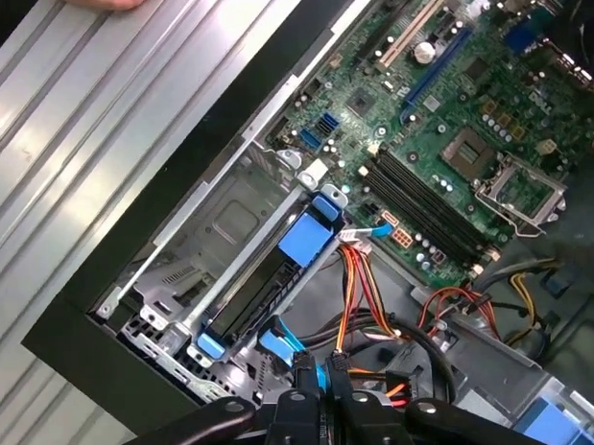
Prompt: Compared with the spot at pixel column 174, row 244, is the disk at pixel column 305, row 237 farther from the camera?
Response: no

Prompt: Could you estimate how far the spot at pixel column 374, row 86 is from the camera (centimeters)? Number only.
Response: 37.0

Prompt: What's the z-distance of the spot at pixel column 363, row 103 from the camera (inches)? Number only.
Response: 14.5

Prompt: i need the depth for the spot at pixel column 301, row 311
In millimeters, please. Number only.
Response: 380

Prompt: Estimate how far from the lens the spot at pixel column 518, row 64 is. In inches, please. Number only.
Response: 14.7

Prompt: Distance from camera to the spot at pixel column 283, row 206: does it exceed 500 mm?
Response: no

